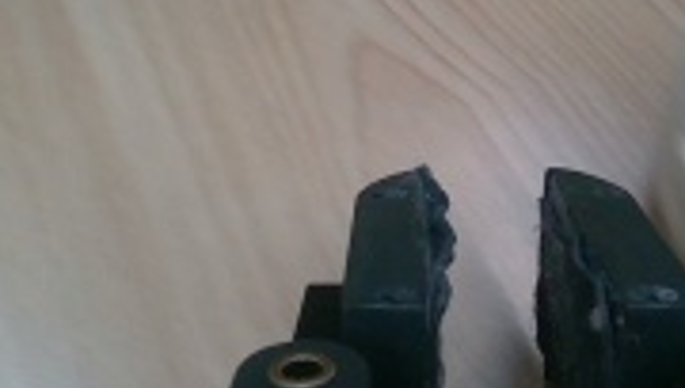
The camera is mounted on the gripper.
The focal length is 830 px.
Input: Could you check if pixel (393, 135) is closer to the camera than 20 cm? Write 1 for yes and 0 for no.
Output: 1
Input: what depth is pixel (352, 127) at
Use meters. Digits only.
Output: 0.145
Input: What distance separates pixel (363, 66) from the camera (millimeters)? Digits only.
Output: 152
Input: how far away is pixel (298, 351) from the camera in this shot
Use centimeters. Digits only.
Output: 7.4
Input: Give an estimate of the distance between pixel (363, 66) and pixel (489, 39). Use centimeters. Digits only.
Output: 2.4
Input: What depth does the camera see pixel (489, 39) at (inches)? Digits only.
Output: 5.9
